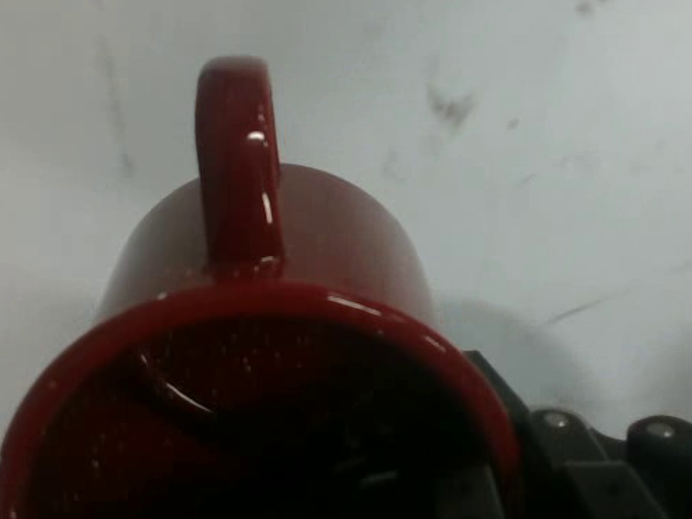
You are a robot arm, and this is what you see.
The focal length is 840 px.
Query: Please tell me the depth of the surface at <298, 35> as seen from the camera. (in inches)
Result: 14.7
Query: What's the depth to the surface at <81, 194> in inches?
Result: 14.5
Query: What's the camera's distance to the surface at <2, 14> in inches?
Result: 14.5
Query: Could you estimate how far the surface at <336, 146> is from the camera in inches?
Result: 14.6
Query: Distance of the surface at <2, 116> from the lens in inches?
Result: 14.5
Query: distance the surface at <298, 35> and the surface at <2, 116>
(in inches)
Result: 5.3
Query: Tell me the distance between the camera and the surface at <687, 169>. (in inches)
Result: 14.7
